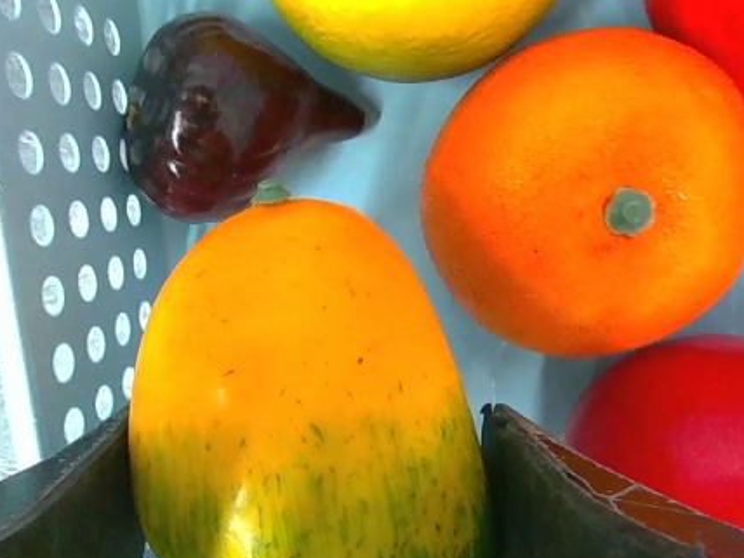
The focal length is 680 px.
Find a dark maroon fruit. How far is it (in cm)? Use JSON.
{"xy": [216, 108], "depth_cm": 15.6}
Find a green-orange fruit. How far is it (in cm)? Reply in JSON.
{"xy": [296, 367], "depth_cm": 10.3}
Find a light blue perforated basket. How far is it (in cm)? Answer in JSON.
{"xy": [53, 178], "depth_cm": 14.1}
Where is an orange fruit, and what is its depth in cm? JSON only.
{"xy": [591, 186], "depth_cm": 14.0}
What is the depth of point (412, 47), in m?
0.15
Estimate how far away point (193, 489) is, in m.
0.10
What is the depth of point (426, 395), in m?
0.11
